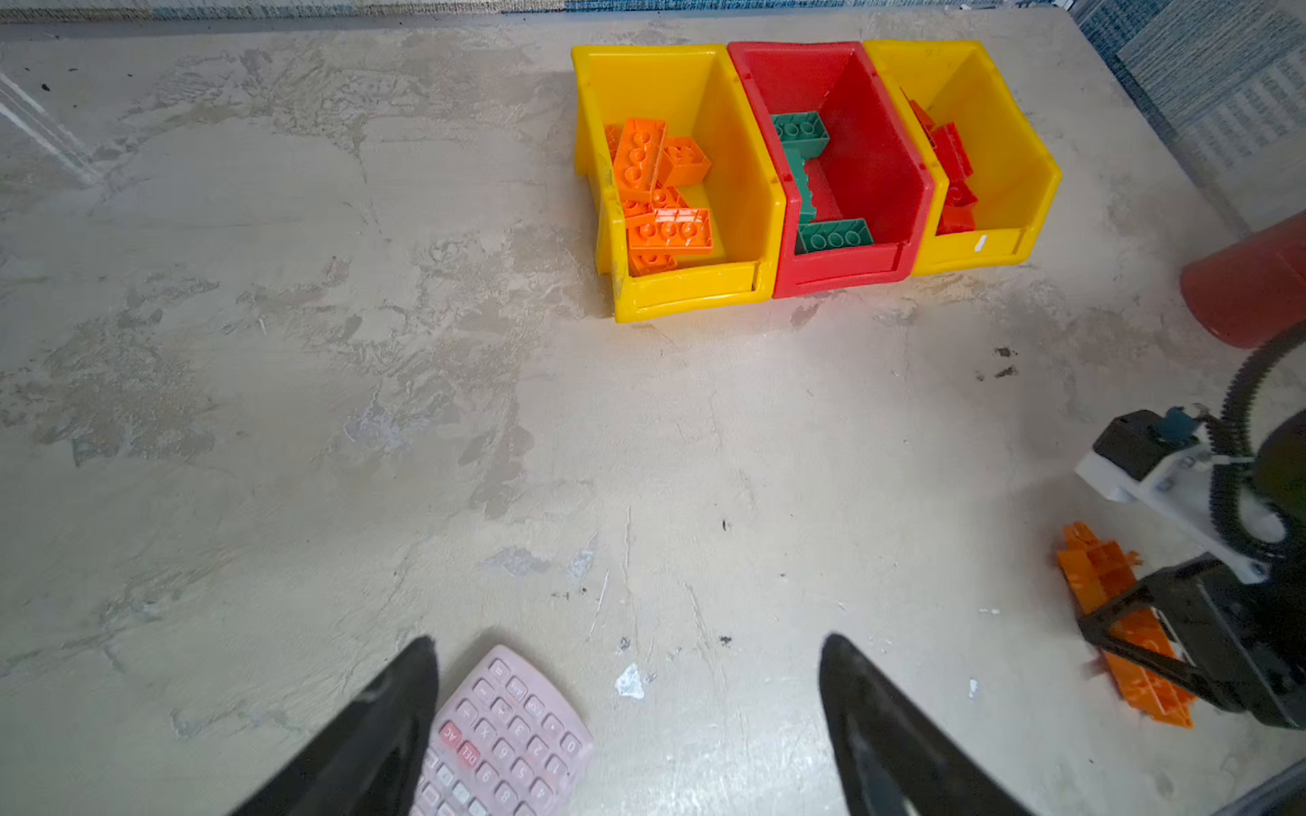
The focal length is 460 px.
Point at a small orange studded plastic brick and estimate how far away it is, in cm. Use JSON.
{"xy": [637, 157], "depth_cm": 33.6}
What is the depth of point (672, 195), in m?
0.378
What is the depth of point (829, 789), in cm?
26.7
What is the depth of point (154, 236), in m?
0.316
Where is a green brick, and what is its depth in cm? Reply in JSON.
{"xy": [823, 236], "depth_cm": 38.2}
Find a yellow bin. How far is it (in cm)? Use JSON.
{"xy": [677, 83], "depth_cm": 35.3}
